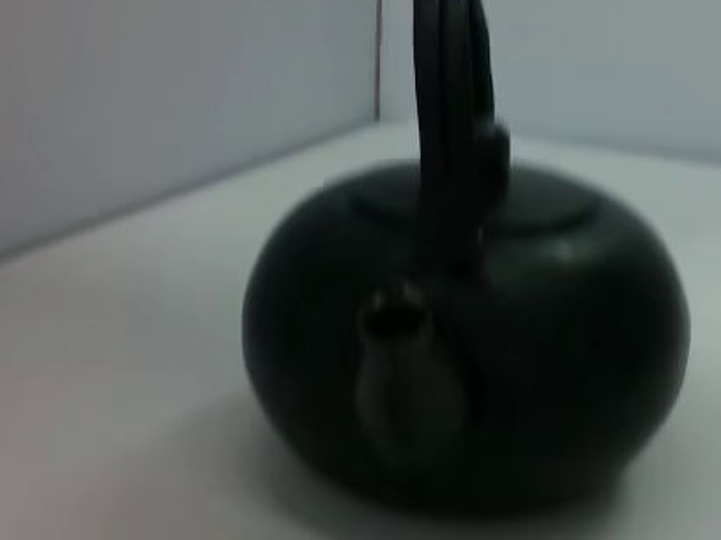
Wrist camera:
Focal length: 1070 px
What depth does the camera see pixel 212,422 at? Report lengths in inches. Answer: ~14.3 in
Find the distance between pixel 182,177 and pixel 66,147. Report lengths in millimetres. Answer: ~93 mm
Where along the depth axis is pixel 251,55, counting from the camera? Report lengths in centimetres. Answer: ~65.4 cm
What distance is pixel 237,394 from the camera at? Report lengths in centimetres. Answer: ~38.3 cm
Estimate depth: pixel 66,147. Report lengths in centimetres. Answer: ~53.3 cm
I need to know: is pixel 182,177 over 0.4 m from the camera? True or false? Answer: true
